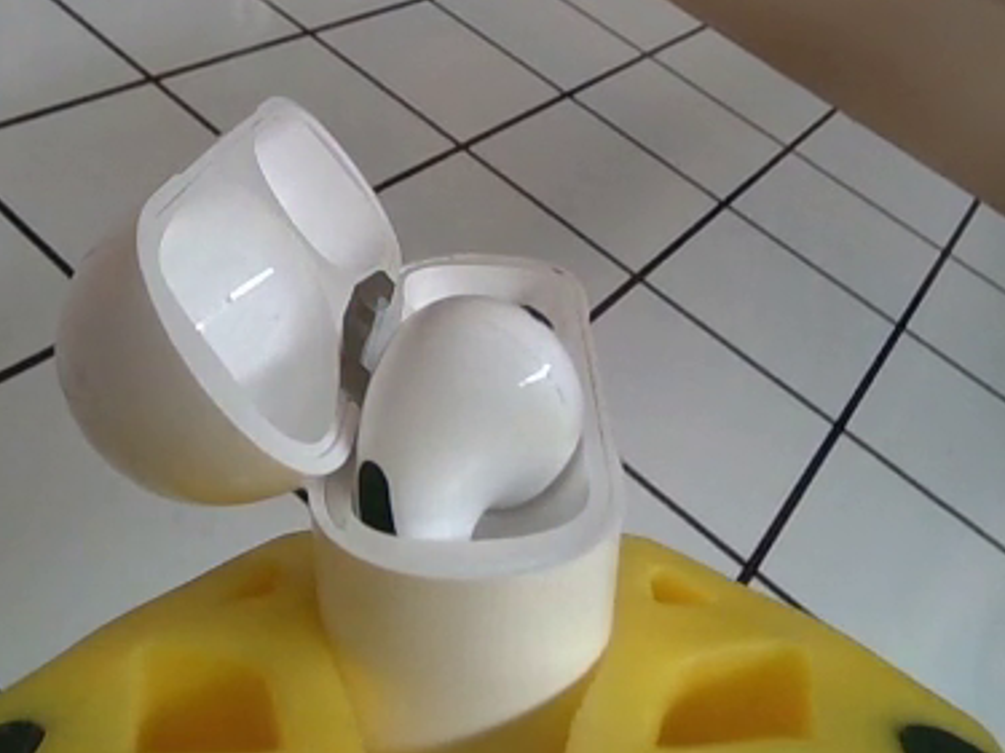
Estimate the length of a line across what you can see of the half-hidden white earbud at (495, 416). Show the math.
True size ≈ 1.5 cm
Opposite edges: (363, 416), (580, 416)
Size in pixels = 580 - 363 = 217 px
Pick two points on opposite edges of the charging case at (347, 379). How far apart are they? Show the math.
True size ≈ 4.4 cm
Opposite edges: (185, 171), (582, 680)
Size in pixels = √((582 - 185)² + (680 - 171)²) = 646 px
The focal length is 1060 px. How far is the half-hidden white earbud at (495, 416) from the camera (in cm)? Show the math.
Distance from the camera = focal length × true size / size in pixels = 1060 × 1.5 / 217 = 7.3 cm
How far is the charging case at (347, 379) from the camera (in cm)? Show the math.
Distance from the camera = focal length × true size / size in pixels = 1060 × 4.4 / 646 = 7.2 cm
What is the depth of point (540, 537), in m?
0.066
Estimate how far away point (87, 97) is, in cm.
42.4
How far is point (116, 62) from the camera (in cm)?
44.8
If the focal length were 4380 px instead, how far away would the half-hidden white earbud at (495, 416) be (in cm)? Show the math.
Distance from the camera = focal length × true size / size in pixels = 4380 × 1.5 / 217 = 30.3 cm
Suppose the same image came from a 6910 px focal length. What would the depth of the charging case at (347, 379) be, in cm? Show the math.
Distance from the camera = focal length × true size / size in pixels = 6910 × 4.4 / 646 = 47.1 cm
